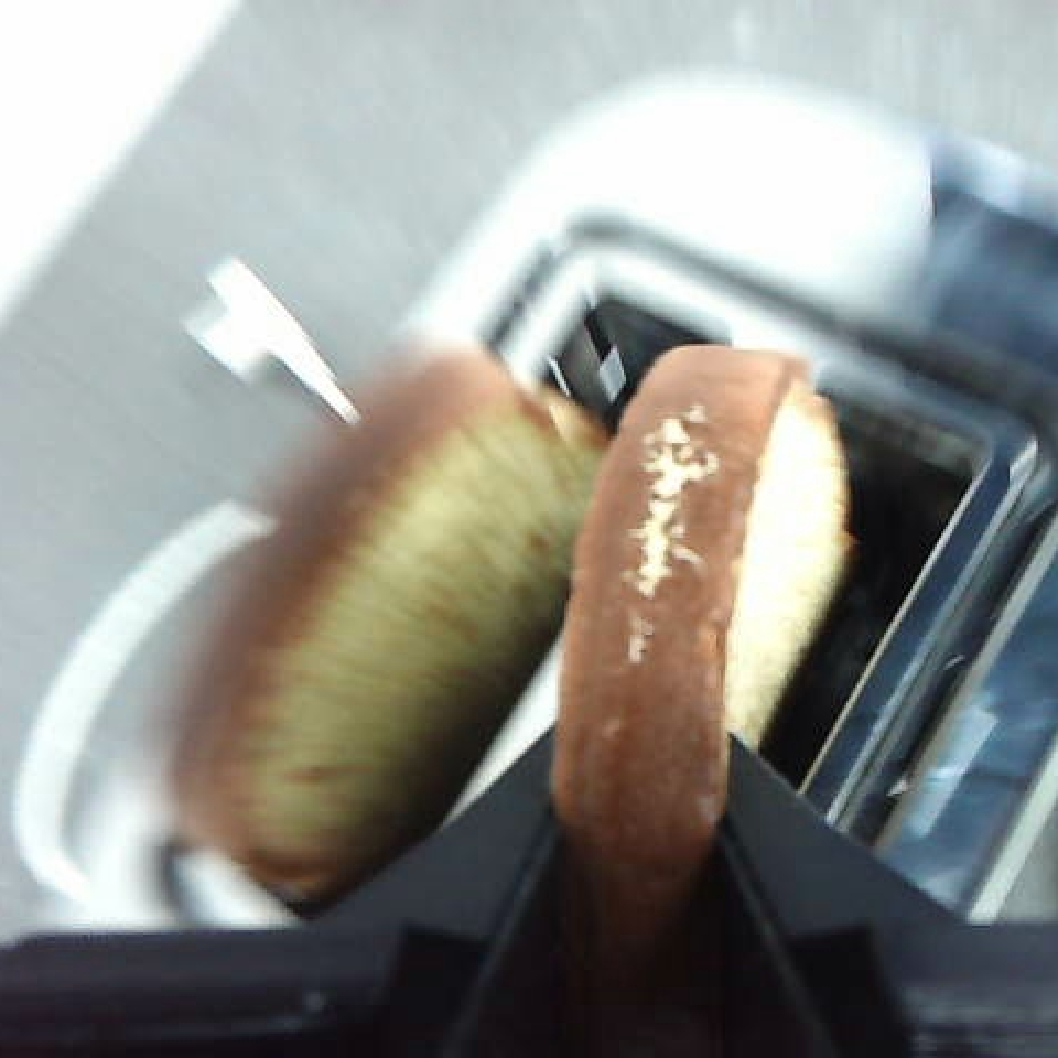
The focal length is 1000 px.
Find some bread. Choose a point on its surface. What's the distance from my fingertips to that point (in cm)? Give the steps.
Where the fingertips would meet: at (643, 770), depth ≈ 12.3 cm
Bread: at (386, 629), depth ≈ 18.0 cm
Forward = object depth - fingertip depth = 18.0 - 12.3 = 5.7 cm
Right of the fingertips ≈ -4.6 cm
Down from the fingertips ≈ -1.2 cm
Distance = √(forward² + right² + down²) = √(5.7² + (-4.6)² + (-1.2)²) = 7.4 cm
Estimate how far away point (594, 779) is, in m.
0.09
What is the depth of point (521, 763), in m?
0.11
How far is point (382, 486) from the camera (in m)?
0.17
